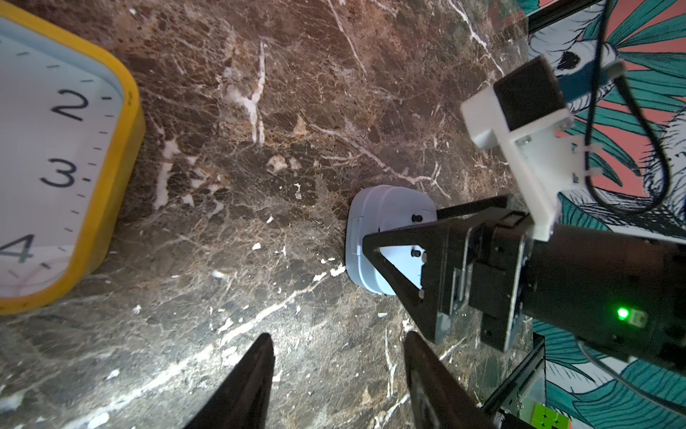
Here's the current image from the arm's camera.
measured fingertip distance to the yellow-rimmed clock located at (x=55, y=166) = 12.9 cm
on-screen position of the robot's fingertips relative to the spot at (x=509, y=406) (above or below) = above
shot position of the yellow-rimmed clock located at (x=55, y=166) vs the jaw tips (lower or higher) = higher
